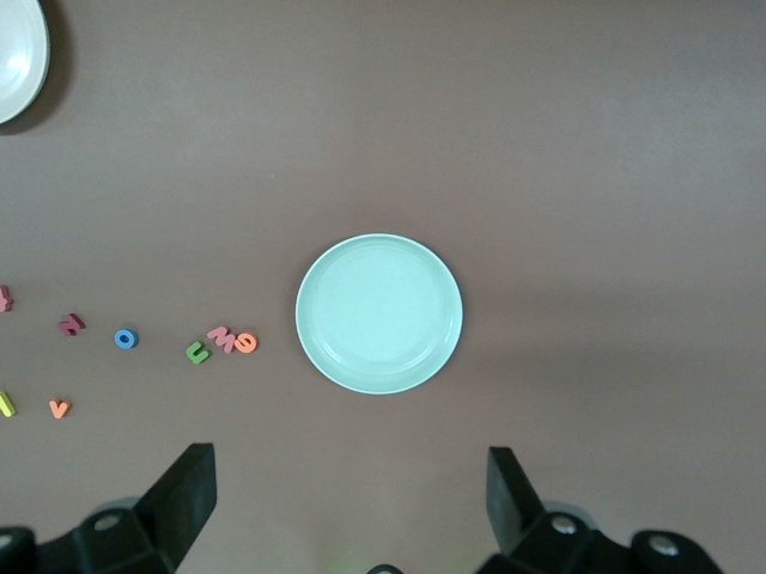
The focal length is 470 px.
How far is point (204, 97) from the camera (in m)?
0.521
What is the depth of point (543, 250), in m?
0.554
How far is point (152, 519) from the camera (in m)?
0.113
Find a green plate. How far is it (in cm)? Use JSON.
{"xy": [377, 312], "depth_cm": 57.1}
